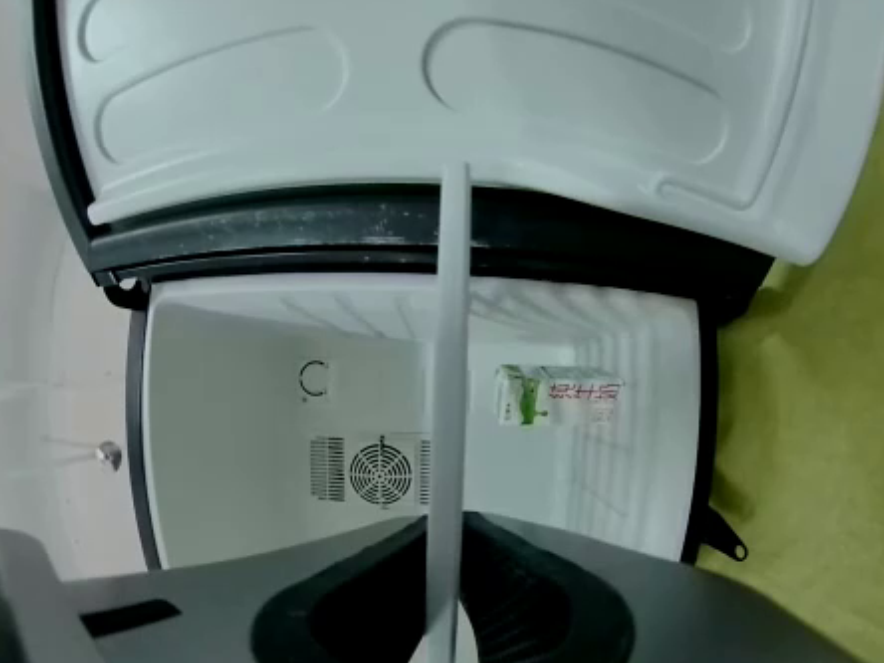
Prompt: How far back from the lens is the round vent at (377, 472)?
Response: Close to 14.3 in.

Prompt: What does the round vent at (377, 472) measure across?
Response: Roughly 3.2 in.

